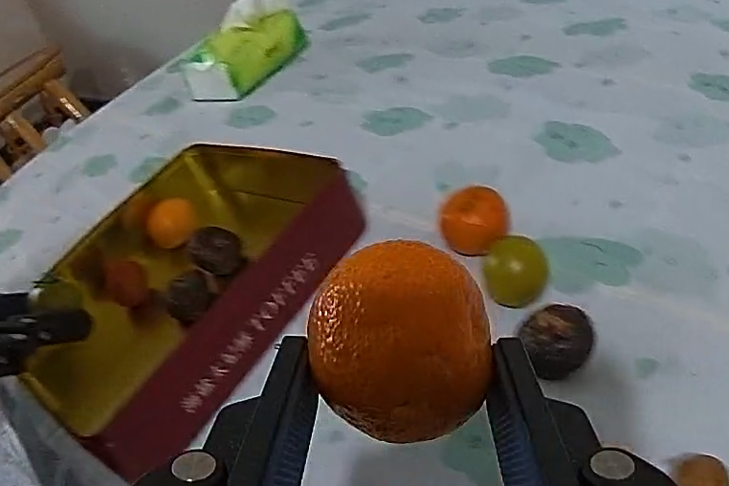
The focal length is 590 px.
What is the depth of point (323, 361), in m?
0.11
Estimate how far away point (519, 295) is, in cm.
29.4
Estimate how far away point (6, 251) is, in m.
0.53
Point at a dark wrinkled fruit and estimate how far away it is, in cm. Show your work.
Position in the image: (556, 337)
Edge pixels: (543, 307), (575, 371)
Size in pixels = √((575 − 543)² + (371 − 307)²) = 72 px
Actual size ≈ 3.3 cm
Depth = focal length × actual size ÷ size in pixels = 590 × 3.3 ÷ 72 = 27.0 cm
